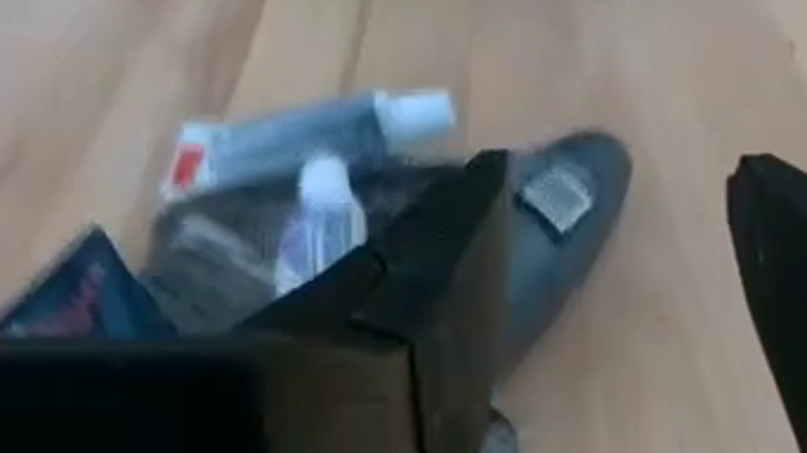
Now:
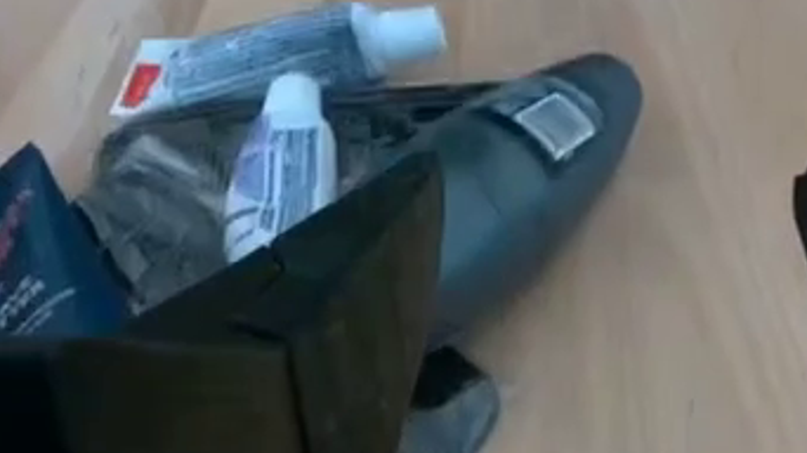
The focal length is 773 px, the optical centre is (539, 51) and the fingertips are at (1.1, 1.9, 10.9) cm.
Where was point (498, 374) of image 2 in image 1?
[517, 418]
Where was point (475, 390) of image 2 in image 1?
[495, 436]
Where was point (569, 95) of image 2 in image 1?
[569, 169]
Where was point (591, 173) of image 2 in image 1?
[589, 240]
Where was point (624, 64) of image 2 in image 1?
[615, 140]
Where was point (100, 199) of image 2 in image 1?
[160, 275]
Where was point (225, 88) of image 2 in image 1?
[263, 168]
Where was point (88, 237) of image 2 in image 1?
[155, 311]
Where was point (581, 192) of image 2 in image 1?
[582, 257]
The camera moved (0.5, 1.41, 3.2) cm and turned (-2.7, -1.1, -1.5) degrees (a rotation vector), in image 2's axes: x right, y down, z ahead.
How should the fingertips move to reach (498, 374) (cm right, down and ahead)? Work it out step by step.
In image 1: (517, 418)
Lens distortion: small
Without the rotation = (517, 418) rotated by (2.7, 1.1, 1.5) degrees = (523, 374)
Shift in x = 523 - 498 = 25 px
Pixels from centre = 523 - 539 = -16 px
Depth = (focal length * move right - pixels from centre * move ahead) / shift = (773 * 0.5 - (-16) * 3.2) / 25 = (386.5 - (-51.2)) / 25 = 437.7 / 25 = 17.5 cm
Right of the camera = (x - centre x) * depth / focal length = (498 - 539) * 17.5 / 773 = -0.9 cm
Down from the camera = (y - centre y) * depth / focal length = (374 - 51) * 17.5 / 773 = 7.3 cm
Offset = (right, down, depth) - fingertips = (-0.9, 7.3, 17.5) - (1.1, 1.9, 10.9) = (-2.0, 5.4, 6.6) cm
Between the fingers? no
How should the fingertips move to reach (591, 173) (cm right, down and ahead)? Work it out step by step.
In image 1: (589, 240)
Lens distortion: small
Without the rotation = (589, 240) rotated by (2.7, 1.1, 1.5) degrees = (599, 203)
Shift in y = 203 - 173 = 30 px
Pixels from centre = 203 - 51 = 152 px
Depth = (focal length * move down - pixels from centre * move ahead) / shift = (773 * 1.41 - 152 * 3.2) / 30 = (1089.93 - 486.4) / 30 = 603.53 / 30 = 20.1 cm
Right of the camera = (x - centre x) * depth / focal length = (591 - 539) * 20.1 / 773 = 1.4 cm
Down from the camera = (y - centre y) * depth / focal length = (173 - 51) * 20.1 / 773 = 3.2 cm
Offset = (right, down, depth) - fingertips = (1.4, 3.2, 20.1) - (1.1, 1.9, 10.9) = (0.3, 1.3, 9.2) cm
Between the fingers? no
